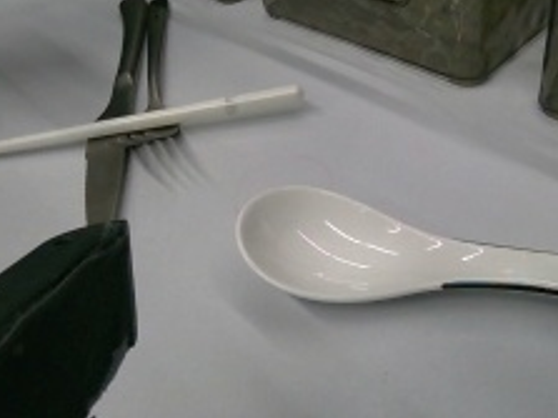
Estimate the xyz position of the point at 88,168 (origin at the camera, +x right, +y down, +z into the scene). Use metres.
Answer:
(-0.083, -0.018, 0.248)

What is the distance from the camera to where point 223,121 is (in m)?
0.254

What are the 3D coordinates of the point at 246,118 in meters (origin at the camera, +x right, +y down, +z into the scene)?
(-0.014, -0.041, 0.252)

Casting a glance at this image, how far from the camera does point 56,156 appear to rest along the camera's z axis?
0.868 feet

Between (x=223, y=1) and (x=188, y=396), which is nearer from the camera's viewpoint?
(x=188, y=396)

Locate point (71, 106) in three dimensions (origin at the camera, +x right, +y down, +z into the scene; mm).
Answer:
(-107, -54, 294)

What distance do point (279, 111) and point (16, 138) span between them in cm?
12.8

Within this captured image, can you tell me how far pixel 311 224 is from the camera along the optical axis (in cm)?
18.3

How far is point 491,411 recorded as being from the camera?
138 mm

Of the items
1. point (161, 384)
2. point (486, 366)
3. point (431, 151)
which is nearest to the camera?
point (486, 366)

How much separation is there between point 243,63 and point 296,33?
3.5 centimetres

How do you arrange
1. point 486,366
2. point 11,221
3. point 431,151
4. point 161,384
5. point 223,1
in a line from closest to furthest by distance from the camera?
point 486,366, point 161,384, point 431,151, point 11,221, point 223,1

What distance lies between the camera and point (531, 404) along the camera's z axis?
0.137m

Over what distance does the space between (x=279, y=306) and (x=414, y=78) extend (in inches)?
5.10

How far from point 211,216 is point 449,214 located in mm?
90

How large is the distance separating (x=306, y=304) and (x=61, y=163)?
0.146 meters

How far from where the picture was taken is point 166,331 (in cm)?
18.2

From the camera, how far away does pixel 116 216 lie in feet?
0.739

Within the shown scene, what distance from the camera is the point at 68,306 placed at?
7.2 centimetres

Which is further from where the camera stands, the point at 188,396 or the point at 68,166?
the point at 68,166

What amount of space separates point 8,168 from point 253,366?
0.555 feet

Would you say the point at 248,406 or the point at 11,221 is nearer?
the point at 248,406

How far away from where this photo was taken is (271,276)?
0.167 m
